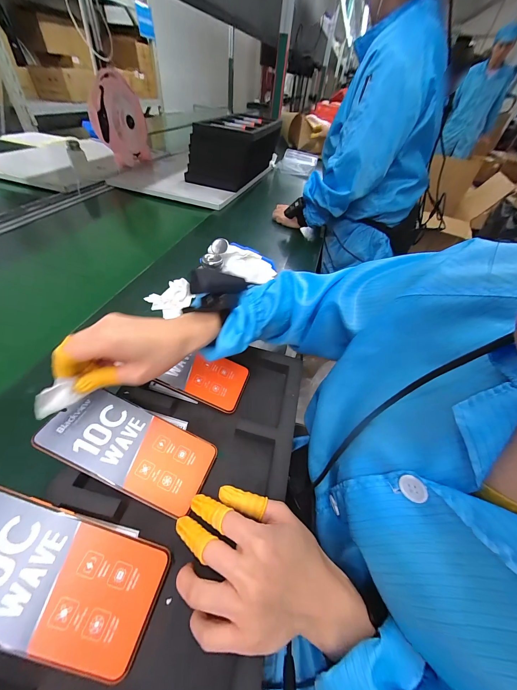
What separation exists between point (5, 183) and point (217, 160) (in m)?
0.704

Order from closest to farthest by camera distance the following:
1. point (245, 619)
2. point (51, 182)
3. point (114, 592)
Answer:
1. point (245, 619)
2. point (114, 592)
3. point (51, 182)

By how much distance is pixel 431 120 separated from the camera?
23.27 inches

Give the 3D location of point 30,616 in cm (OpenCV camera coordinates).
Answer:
(-16.5, 19.6, 18.1)

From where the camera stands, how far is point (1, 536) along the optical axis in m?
0.198

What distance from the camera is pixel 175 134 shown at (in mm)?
1728

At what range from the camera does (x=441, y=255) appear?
245 mm

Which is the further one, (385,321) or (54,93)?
(54,93)

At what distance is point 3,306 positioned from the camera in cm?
63.8

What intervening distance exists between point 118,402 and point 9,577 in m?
0.150

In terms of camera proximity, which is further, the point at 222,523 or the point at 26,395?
the point at 26,395

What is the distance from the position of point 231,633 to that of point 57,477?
0.200m

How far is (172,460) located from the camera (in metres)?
0.272

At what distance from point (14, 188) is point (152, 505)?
1128mm

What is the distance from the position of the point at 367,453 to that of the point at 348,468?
0.026 metres

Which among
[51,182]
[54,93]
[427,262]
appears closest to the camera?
[427,262]

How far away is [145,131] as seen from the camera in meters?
1.028

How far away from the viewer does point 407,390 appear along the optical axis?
0.700ft

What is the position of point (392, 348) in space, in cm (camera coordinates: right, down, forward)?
(13.7, 0.4, 25.9)

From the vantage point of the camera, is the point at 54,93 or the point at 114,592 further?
the point at 54,93

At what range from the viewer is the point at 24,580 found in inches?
7.47

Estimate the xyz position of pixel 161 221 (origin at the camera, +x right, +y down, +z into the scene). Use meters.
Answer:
(-0.371, -0.468, 0.965)

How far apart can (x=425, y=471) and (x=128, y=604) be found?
0.838 ft
